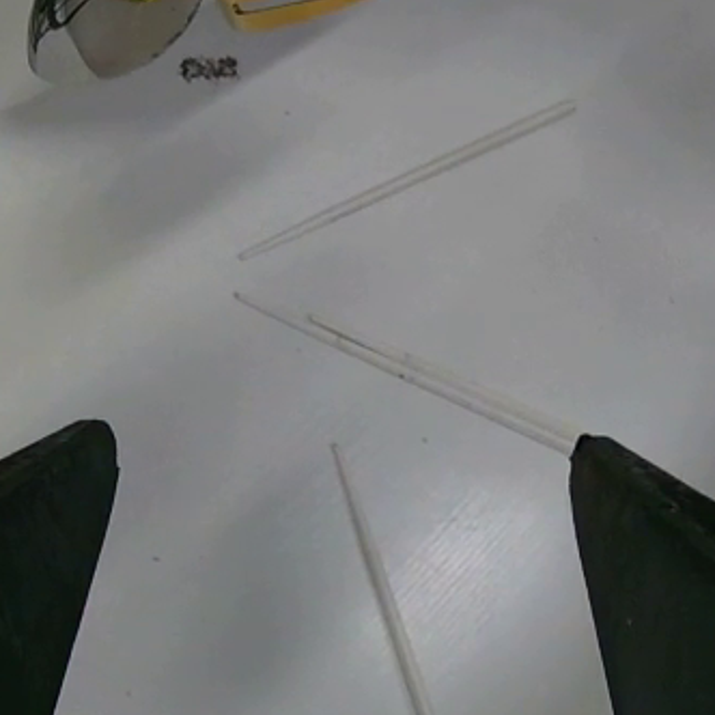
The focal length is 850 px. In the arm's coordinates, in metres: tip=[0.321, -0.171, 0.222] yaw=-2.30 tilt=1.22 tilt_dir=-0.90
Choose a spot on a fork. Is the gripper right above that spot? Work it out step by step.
Fork: at (235, 1)
Where the gripper would land: (125, 538)
Gap right in the image ≈ -0.014 m (as if seen from straight overhead; perspective puts the point's pixel right of the landing spot)
Gap up in the image ≈ 0.120 m
Image right, in the arm's axes = (cos(yaw), sin(yaw)) = (cos(-2.30), sin(-2.30)) = (-0.666, -0.746)
Image up, in the arm's axes = (-sin(yaw), cos(yaw)) = (0.746, -0.666)
Move = gap right * image right + gap up * image up = -0.014 * (-0.666, -0.746) + 0.120 * (0.746, -0.666) = (0.099, -0.069) m
Goal = tip + move = (0.321, -0.171) + (0.099, -0.069) = (0.420, -0.240) m
Length of the move = sqrt(0.099^2 + (-0.069)^2) = 0.121 m
Lined up (within 0.02 m)? 0.121 >= 0.02, so no
